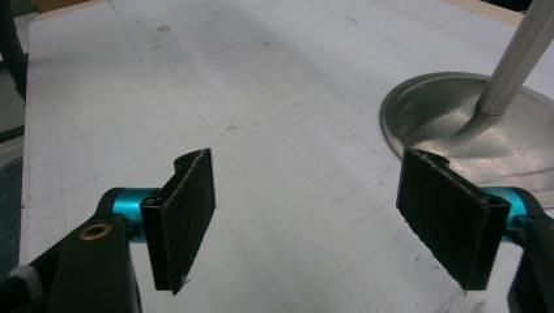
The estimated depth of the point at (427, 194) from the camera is 9 cm.
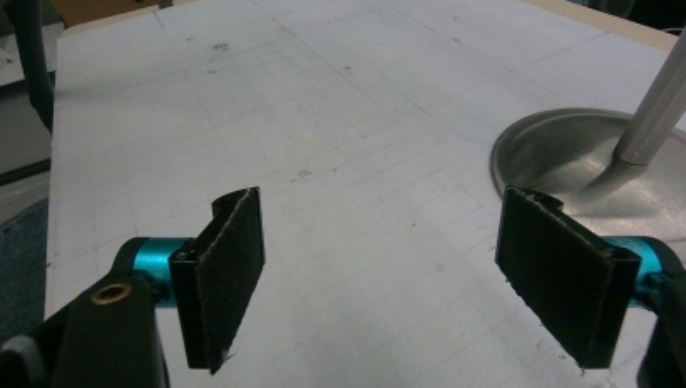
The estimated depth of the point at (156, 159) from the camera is 27 cm.
